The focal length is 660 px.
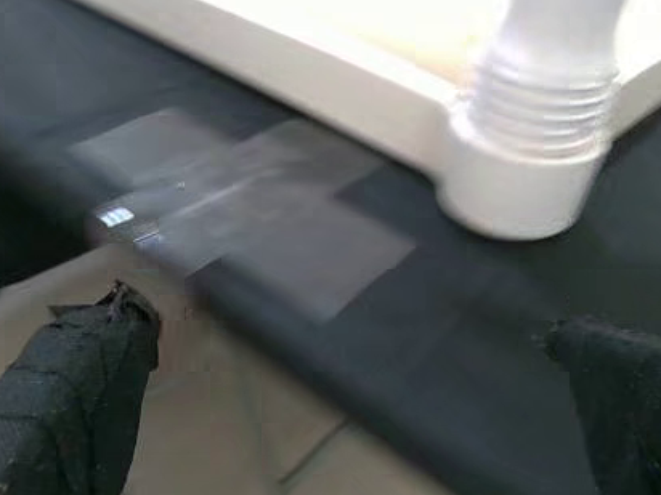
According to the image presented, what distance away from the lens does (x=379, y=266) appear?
0.273 metres

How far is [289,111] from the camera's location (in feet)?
1.206

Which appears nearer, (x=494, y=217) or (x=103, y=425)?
(x=103, y=425)

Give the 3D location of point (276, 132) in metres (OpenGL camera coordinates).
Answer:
(-0.029, 0.061, -0.347)

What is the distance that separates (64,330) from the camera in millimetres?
84

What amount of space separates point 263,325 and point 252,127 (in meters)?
0.140

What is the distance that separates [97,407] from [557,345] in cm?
7.0

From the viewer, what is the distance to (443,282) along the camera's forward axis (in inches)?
10.50

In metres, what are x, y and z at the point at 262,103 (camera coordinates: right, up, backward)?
(-0.039, 0.082, -0.374)

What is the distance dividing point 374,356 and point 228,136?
0.518ft

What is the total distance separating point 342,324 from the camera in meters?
0.249

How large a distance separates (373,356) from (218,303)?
0.064 meters

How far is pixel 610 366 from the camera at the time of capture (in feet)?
0.299

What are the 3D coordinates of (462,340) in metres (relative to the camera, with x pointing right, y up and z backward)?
(0.050, -0.035, -0.245)

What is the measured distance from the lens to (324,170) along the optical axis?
1.054 feet

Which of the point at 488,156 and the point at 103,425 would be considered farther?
the point at 488,156

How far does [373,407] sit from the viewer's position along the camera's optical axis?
0.226m

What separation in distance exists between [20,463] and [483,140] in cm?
23.4

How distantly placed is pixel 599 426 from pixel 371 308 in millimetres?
166

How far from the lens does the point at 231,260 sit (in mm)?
269
